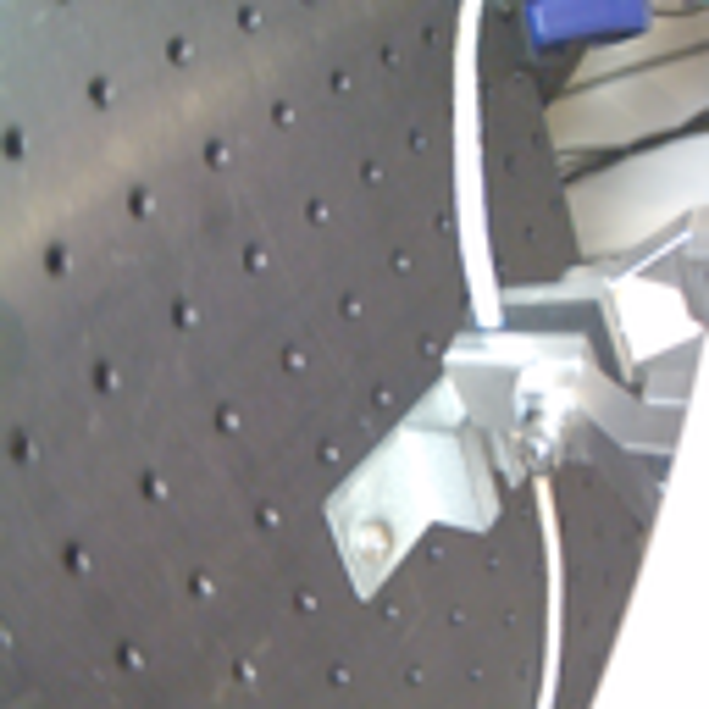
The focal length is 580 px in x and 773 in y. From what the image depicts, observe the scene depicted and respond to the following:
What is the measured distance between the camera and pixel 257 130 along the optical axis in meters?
0.163

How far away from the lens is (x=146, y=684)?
0.140 metres

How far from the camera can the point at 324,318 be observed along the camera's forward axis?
17.7 cm

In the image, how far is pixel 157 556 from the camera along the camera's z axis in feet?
0.471

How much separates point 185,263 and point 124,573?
2.49 inches

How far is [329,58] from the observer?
17.9 centimetres

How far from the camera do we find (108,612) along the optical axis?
13.5 cm

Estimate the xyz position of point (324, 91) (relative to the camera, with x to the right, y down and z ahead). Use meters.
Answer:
(-0.008, -0.062, 0.178)

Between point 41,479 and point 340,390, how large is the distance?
0.090 m

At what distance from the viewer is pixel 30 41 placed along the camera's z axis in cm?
12.4

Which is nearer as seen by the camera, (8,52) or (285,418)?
(8,52)

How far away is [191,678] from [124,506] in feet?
0.136

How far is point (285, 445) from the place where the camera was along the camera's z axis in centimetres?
16.8

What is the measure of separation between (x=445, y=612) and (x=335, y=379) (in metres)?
0.083

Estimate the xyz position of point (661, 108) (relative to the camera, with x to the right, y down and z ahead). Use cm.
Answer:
(53.4, -31.5, 87.1)

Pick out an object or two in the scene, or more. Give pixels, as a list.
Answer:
- cable (479, 196)

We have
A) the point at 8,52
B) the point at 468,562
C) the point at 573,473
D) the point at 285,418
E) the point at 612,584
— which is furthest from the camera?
the point at 612,584

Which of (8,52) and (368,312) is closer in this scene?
(8,52)
